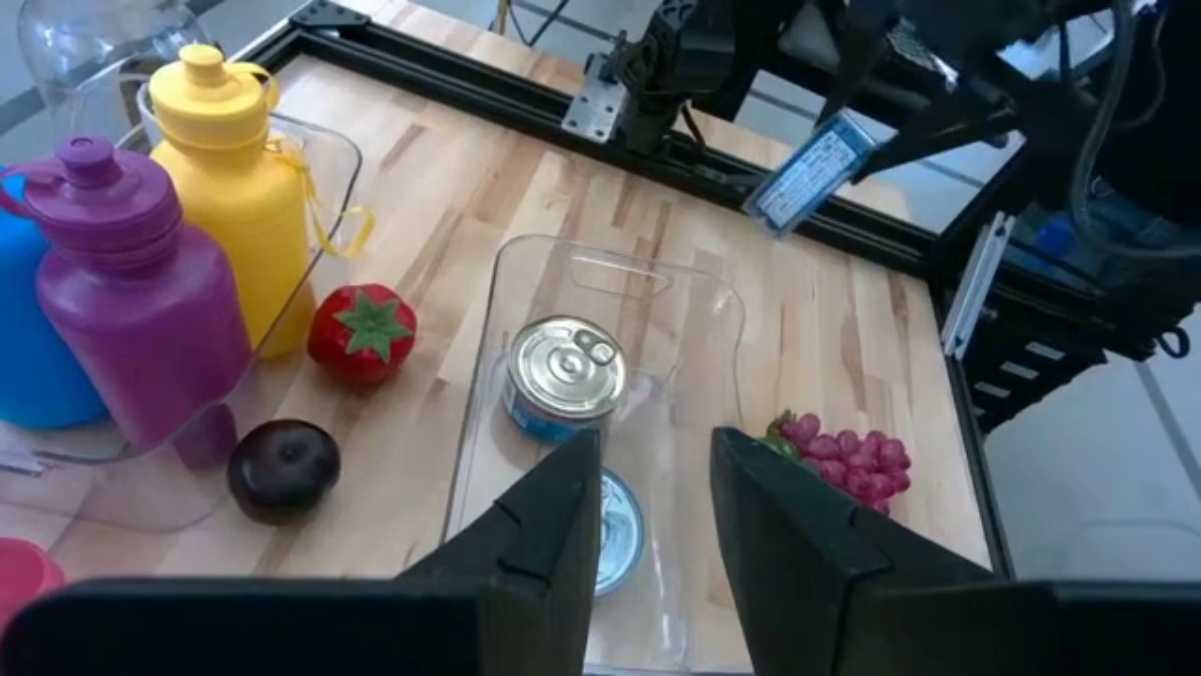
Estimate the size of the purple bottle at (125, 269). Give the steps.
Physical size ≈ 16.3 cm
Endpoints: (53, 160), (236, 437)
Apparent size = √((236 - 53)² + (437 - 160)²) = 332 px
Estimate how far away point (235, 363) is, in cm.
31.9
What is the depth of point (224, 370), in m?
0.31
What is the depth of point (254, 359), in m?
0.32
